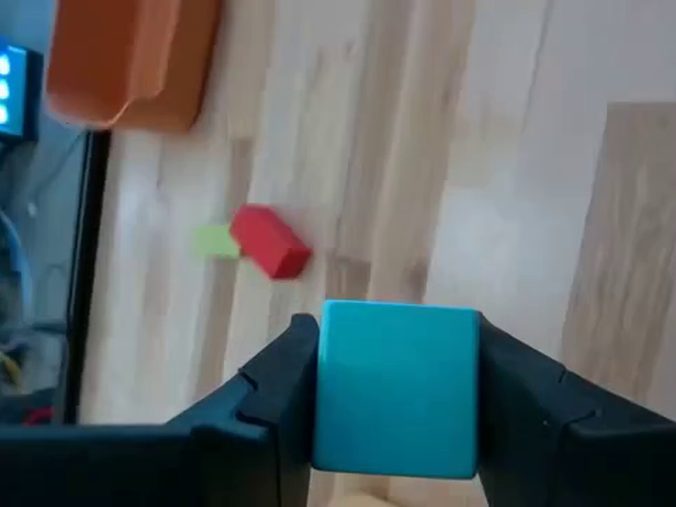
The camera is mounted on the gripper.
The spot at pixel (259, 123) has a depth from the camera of 393mm.
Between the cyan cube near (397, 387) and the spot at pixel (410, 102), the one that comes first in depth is the cyan cube near (397, 387).
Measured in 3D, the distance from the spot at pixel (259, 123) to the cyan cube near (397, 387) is 348mm.
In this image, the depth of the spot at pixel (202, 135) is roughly 433mm.
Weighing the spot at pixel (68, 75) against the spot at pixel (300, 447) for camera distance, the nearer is the spot at pixel (300, 447).
